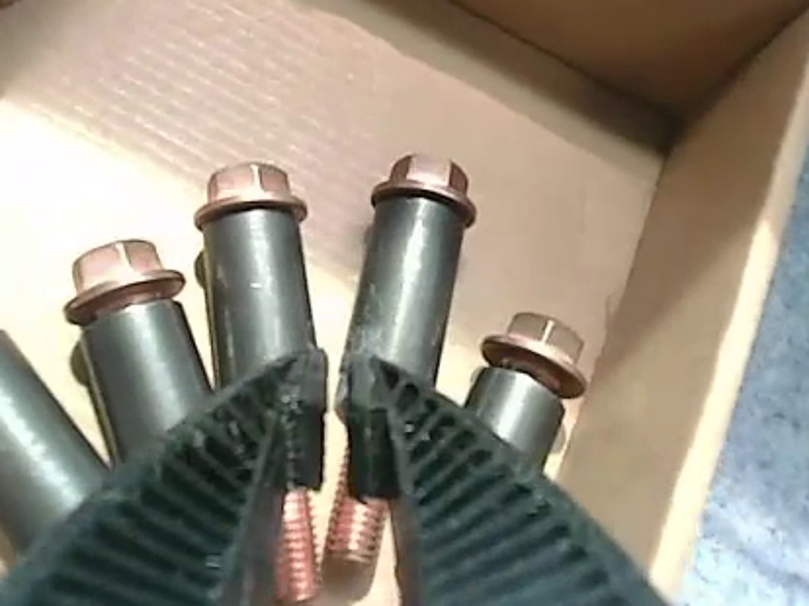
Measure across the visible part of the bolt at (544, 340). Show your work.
True span ≈ 1.1 cm
Edge pixels: (529, 373), (554, 320)
Span in pixels = √((554 − 529)² + (373 − 320)²) = 59 px
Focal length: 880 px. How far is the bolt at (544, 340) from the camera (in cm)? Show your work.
Distance = focal length × true span / span in pixels = 880 × 1.1 / 59 = 16.4 cm
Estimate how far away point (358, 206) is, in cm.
18.1
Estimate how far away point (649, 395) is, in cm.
14.3
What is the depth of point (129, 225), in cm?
16.9
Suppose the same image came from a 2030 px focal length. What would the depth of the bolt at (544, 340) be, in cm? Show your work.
Distance = focal length × true span / span in pixels = 2030 × 1.1 / 59 = 37.8 cm
